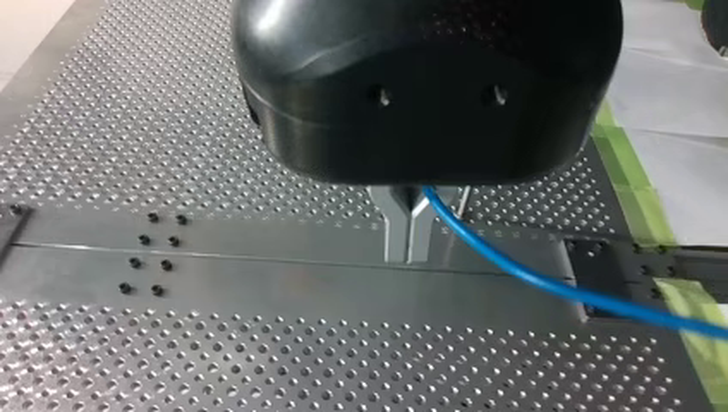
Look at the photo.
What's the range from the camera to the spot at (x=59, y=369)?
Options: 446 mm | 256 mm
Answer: 446 mm
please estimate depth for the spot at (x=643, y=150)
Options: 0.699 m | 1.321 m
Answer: 0.699 m
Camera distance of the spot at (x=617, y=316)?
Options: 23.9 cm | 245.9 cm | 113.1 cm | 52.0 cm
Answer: 52.0 cm
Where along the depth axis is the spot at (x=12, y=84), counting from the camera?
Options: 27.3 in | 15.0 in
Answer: 27.3 in
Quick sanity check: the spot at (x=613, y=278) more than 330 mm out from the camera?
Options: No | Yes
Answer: Yes
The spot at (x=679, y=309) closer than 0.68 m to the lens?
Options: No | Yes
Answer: Yes
